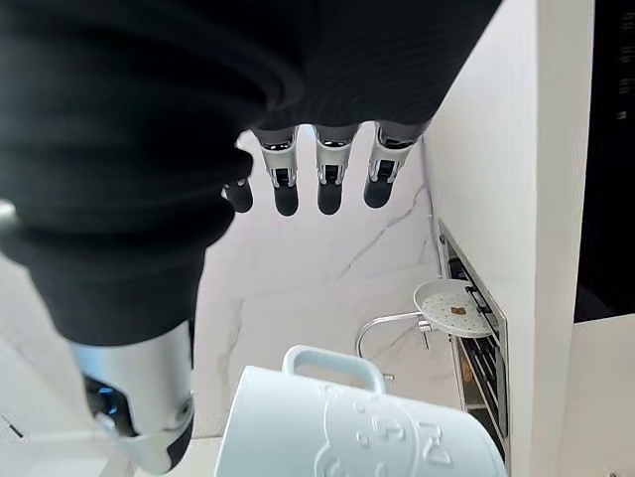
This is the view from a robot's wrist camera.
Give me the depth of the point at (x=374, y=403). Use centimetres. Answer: The depth is 8.9 cm.
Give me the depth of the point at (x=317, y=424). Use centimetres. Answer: The depth is 8.5 cm.
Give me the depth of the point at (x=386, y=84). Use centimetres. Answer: The depth is 7.5 cm.
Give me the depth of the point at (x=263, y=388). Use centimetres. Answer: The depth is 9.2 cm.
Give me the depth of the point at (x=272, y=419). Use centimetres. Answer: The depth is 8.6 cm.
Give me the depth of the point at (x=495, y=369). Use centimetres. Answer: The depth is 58.1 cm.
